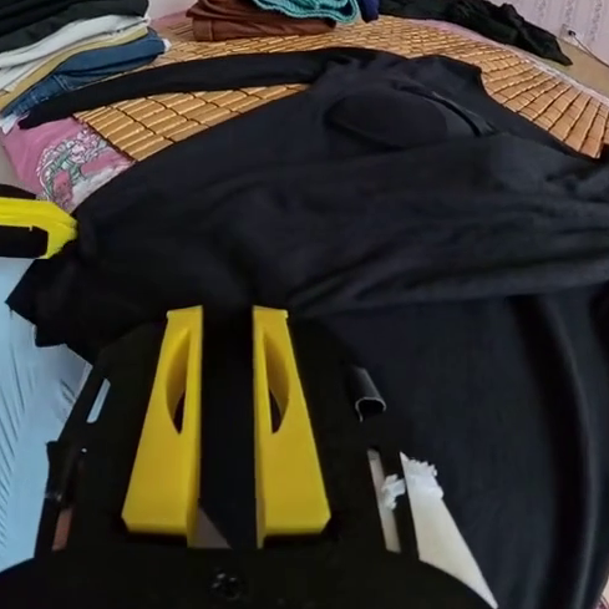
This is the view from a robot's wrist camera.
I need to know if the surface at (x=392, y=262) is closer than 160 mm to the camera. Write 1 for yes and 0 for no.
0

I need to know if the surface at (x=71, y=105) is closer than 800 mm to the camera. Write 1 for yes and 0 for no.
1

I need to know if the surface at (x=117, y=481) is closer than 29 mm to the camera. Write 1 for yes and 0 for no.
0

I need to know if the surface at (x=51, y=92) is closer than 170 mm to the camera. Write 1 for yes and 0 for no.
0

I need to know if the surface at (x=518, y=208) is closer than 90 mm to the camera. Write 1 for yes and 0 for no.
0

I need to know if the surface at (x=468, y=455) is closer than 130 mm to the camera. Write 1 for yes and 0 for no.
0

